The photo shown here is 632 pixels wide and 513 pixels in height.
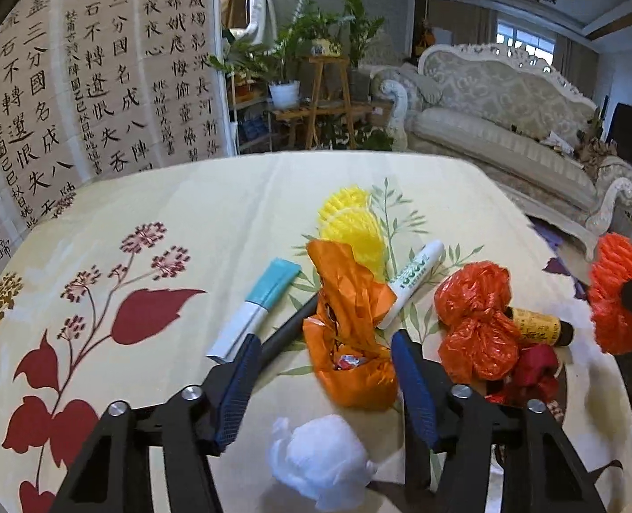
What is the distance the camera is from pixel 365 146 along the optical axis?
1504mm

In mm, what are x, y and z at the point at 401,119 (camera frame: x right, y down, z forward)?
(533, -880, 1515)

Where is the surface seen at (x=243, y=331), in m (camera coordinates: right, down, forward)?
(-0.045, 0.045, 0.158)

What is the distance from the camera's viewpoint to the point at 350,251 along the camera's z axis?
0.424 feet

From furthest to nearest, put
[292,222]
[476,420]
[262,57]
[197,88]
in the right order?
[262,57] → [197,88] → [292,222] → [476,420]

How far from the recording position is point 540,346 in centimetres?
10.2

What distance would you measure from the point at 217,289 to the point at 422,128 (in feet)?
5.483

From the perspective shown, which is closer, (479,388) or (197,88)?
(479,388)

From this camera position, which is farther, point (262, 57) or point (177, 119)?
point (262, 57)

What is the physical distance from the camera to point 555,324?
0.446 feet

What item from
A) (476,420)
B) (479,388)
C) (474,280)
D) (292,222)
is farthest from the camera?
(292,222)

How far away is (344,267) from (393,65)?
404.8 centimetres

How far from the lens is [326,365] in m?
0.127

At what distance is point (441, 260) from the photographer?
0.218m

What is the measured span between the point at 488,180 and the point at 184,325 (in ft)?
1.409

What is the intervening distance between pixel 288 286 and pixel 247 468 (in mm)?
129

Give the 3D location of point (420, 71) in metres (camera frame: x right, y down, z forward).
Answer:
(0.882, -1.621, 1.836)

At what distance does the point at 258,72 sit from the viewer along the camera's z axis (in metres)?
1.113

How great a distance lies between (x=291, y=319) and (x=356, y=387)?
66 millimetres

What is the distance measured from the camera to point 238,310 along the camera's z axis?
171 mm

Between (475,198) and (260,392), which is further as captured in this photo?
(475,198)

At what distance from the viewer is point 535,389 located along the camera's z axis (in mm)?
87

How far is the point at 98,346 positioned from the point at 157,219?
0.165 meters
